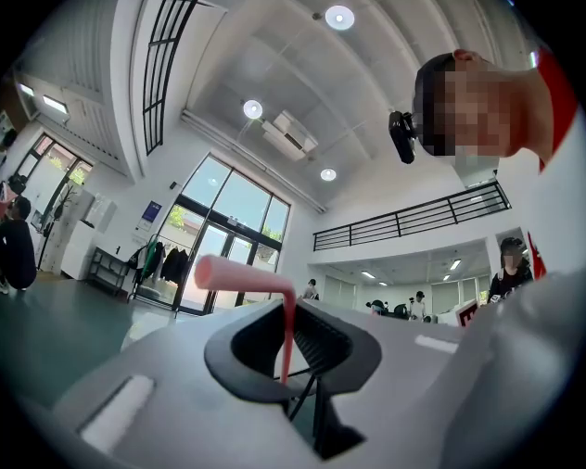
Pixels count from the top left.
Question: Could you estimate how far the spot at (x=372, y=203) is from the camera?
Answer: 13.7 feet

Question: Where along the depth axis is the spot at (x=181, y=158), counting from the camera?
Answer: 8.9 feet

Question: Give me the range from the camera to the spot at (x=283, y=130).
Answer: 11.1 feet

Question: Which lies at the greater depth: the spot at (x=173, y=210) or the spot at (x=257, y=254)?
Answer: the spot at (x=257, y=254)

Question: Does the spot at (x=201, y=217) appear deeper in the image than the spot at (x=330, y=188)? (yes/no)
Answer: no

